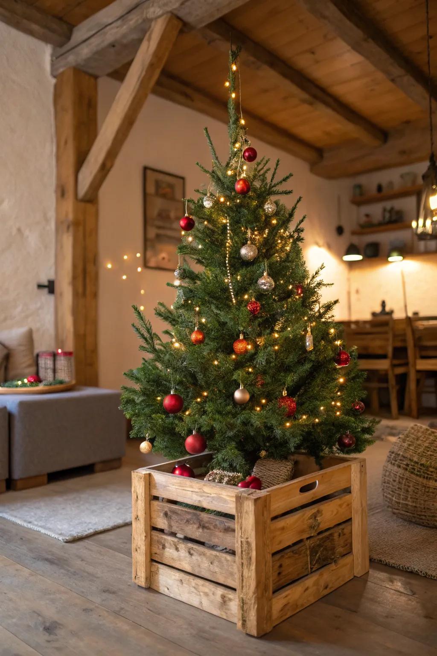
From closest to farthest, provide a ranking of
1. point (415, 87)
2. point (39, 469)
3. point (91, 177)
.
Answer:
point (39, 469) < point (91, 177) < point (415, 87)

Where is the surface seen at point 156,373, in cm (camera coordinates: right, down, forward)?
(-20, 15, 178)

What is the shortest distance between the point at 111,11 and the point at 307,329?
2.74 m

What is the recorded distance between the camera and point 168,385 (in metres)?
1.80

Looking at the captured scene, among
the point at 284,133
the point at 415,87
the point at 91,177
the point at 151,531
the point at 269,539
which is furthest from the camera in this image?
the point at 284,133

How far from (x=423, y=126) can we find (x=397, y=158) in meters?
0.39

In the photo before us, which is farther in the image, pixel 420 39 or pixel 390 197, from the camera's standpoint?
pixel 390 197

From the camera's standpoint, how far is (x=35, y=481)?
108 inches

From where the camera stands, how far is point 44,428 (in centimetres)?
276

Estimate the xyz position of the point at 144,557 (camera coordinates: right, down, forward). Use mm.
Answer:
(-218, 674, 1587)

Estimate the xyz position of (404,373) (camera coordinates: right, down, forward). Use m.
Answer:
(1.65, 0.40, 4.81)

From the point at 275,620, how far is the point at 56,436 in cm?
175

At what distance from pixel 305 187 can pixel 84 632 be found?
17.7ft

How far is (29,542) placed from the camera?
1.95 meters

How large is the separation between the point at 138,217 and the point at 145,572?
3193 mm

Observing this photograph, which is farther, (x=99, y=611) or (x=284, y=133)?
(x=284, y=133)

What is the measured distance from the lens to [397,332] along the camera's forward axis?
476cm

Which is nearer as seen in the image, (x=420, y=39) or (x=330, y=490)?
(x=330, y=490)

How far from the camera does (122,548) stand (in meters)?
1.90

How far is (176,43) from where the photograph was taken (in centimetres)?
385

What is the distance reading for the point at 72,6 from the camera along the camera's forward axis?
3447 mm

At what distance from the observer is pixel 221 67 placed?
423 cm

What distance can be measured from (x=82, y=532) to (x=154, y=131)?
339 cm
